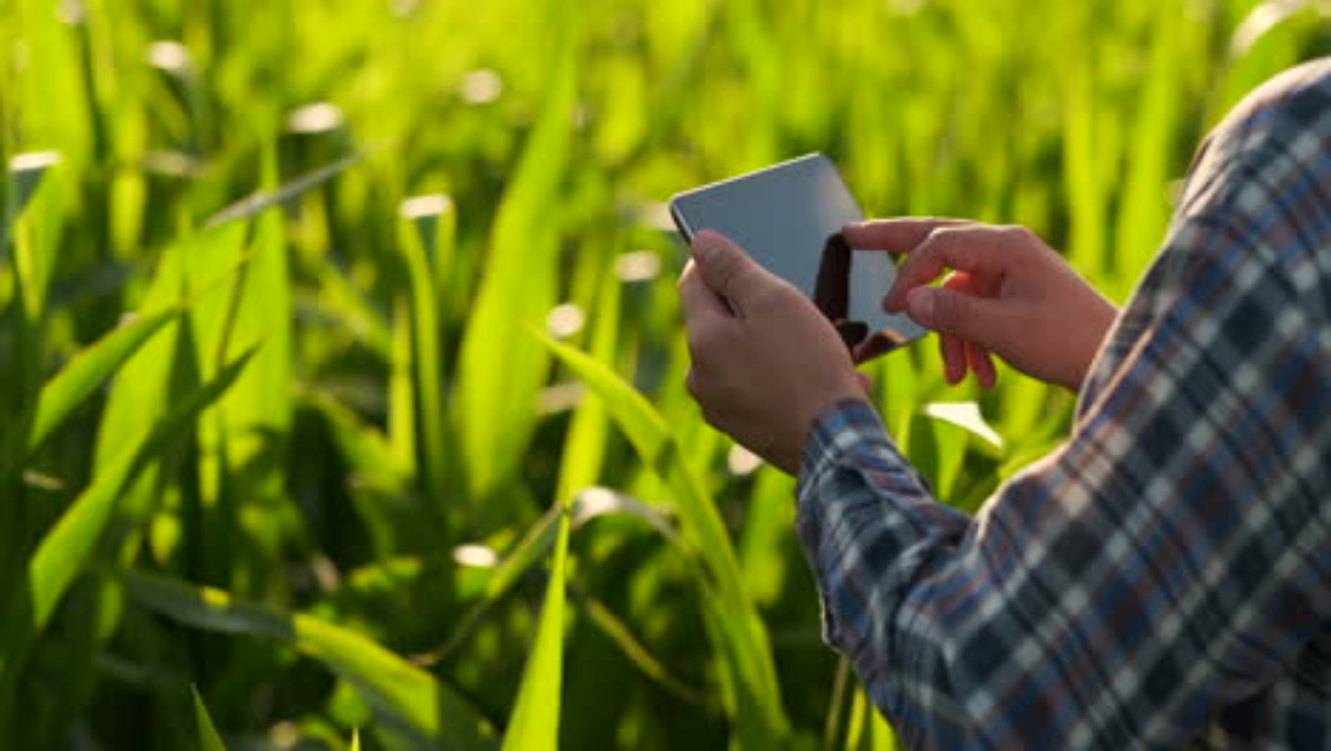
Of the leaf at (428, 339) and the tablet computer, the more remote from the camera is the leaf.
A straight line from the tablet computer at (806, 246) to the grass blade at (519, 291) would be 2.8 feet long.
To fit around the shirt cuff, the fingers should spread 0.2 feet.
